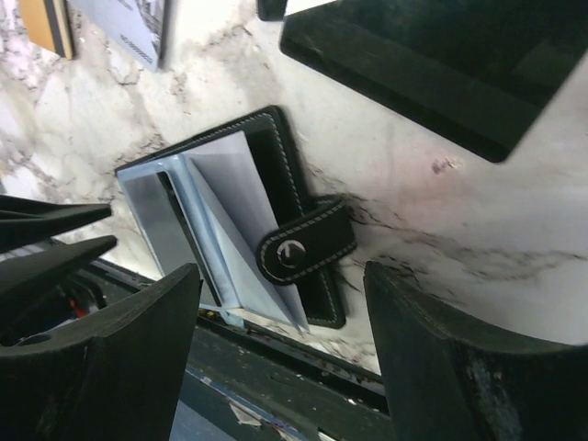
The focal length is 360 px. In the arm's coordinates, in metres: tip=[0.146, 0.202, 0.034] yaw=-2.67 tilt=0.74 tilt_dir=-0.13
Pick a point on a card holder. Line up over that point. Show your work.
Card holder: pixel (313, 238)
Where the gripper would land: (314, 245)
Error right in the image: about 0.015 m
Error up in the image: about 0.019 m
Image right, in the arm's axes = (cos(yaw), sin(yaw)) = (cos(-2.67), sin(-2.67)) = (-0.891, -0.454)
Image up, in the arm's axes = (-sin(yaw), cos(yaw)) = (0.454, -0.891)
Move = error right * image right + error up * image up = 0.015 * (-0.891, -0.454) + 0.019 * (0.454, -0.891) = (-0.005, -0.024) m
Target = tip + move = (0.146, 0.202) + (-0.005, -0.024) = (0.141, 0.178) m
Length of the move = sqrt((-0.005)^2 + (-0.024)^2) = 0.025 m
Already lined up (within 0.02 m)? 0.025 >= 0.02, so no
